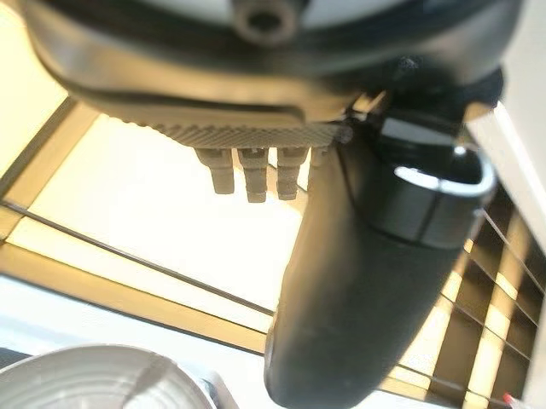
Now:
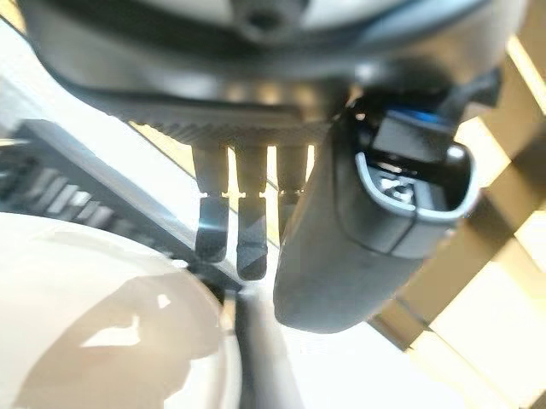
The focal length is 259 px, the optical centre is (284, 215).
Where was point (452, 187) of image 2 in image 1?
on the gripper
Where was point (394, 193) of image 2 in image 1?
moved
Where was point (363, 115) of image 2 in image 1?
on the gripper
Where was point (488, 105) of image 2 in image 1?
on the gripper
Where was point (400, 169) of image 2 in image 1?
moved
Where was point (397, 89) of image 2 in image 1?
on the gripper
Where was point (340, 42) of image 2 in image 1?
on the gripper
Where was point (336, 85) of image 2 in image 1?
on the gripper
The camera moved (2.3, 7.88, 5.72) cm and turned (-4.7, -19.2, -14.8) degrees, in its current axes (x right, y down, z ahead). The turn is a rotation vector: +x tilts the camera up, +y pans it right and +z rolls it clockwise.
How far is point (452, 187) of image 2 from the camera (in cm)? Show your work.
Match in image 1: it moves with the camera, so can't triangulate
Estimated depth ≈ 4.8 cm
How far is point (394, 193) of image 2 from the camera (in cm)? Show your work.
Match in image 1: it moved, so can't triangulate
Estimated depth ≈ 5.1 cm
